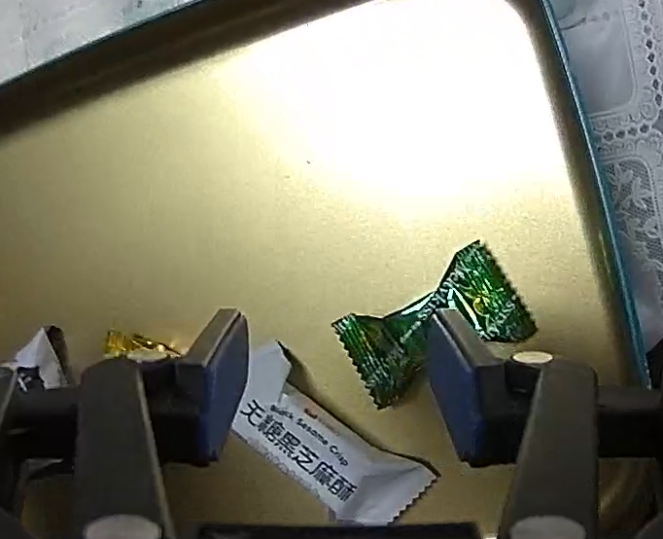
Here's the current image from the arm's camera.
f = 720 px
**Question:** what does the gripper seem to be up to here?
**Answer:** it looks like it's reaching in to pick up a wrapped sweet from the tray.

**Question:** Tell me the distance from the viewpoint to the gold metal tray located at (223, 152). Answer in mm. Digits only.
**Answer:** 253

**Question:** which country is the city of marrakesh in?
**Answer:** morocco

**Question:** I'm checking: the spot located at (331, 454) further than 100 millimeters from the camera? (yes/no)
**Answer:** Yes.

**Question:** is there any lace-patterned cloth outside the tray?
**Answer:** yes, there is

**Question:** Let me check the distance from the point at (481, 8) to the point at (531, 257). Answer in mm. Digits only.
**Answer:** 82

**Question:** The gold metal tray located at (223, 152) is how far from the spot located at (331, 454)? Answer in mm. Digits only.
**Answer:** 111

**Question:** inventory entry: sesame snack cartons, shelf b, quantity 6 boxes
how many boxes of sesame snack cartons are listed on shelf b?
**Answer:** 6 boxes

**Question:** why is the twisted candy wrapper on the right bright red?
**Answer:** it's not red, it's a shiny green wrapper.

